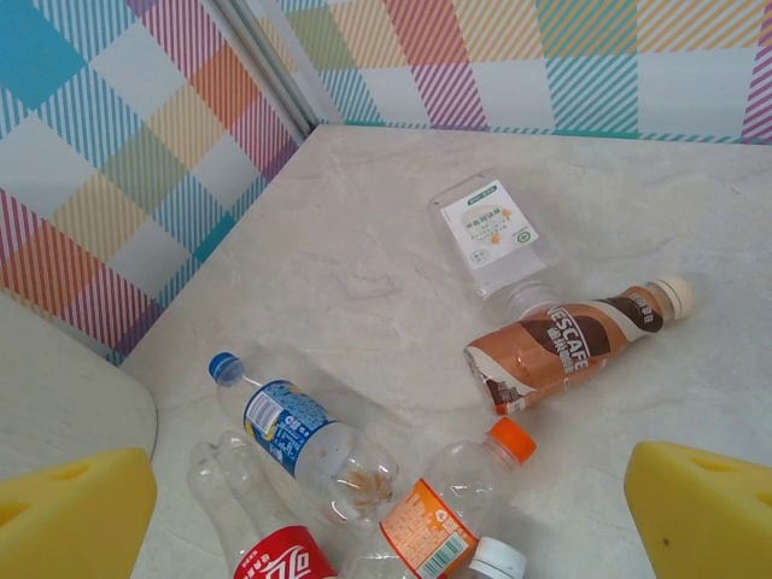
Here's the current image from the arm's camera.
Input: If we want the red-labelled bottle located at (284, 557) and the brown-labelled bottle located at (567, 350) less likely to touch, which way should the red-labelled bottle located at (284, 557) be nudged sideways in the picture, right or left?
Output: left
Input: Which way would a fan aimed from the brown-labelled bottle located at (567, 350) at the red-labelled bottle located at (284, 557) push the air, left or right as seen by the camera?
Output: left
